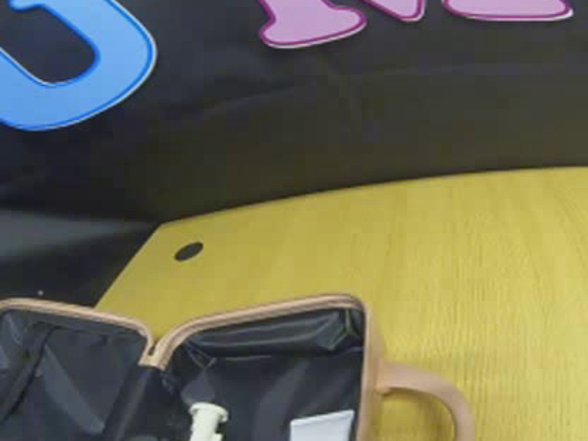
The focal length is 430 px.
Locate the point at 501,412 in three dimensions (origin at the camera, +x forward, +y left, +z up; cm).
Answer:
(27.7, -17.1, -15.3)

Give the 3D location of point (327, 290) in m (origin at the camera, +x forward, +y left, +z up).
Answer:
(0.482, -0.037, -0.090)

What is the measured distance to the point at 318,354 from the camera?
14.97 inches

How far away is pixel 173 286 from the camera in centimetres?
59.6

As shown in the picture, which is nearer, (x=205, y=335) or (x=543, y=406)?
(x=543, y=406)

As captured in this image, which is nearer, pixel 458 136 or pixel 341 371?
pixel 341 371

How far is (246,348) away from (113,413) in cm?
14.6

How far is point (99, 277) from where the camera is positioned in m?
0.732

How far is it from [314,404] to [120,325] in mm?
235

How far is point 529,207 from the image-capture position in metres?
0.507

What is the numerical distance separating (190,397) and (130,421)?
0.077 metres

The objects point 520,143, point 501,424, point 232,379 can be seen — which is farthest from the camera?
point 520,143

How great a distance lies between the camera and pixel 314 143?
614 mm

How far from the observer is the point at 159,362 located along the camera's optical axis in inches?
15.03

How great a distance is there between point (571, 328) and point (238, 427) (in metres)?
0.338

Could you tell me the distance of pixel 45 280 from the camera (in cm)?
68.0

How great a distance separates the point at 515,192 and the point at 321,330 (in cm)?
37.5

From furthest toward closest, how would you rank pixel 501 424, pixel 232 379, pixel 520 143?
pixel 520 143 > pixel 232 379 > pixel 501 424

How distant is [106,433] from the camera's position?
11.71 inches

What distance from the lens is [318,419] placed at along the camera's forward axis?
1.031 feet

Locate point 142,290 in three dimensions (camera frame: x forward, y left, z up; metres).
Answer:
(0.627, 0.234, -0.115)

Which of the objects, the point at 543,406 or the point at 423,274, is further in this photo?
the point at 423,274

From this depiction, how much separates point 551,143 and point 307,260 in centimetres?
43.4
